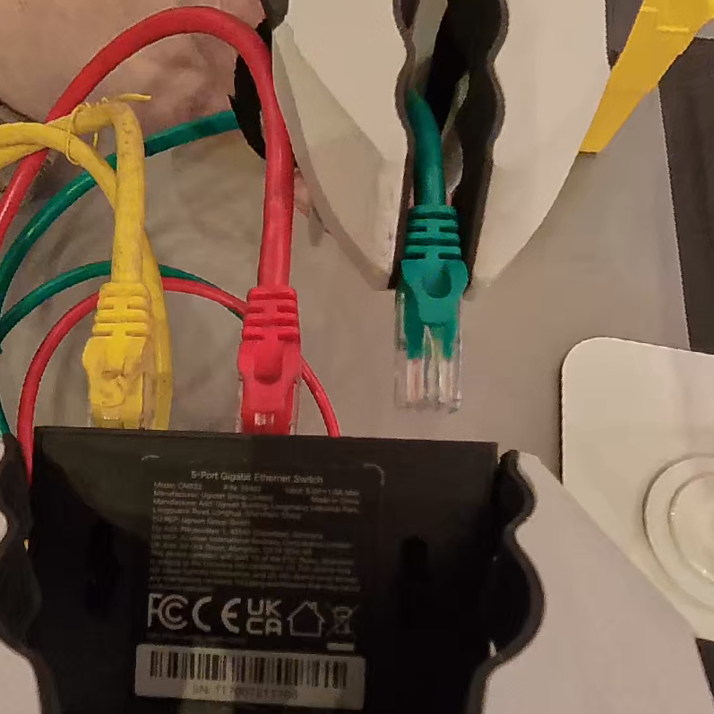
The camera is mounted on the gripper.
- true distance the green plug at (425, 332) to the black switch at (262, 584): 5.4 cm.
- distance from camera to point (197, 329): 41.3 cm.
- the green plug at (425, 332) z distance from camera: 13.8 cm.
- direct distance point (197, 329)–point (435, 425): 14.4 cm.
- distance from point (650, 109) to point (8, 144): 48.6 cm.
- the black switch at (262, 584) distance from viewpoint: 11.8 cm.
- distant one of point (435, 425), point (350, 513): Point (435, 425).
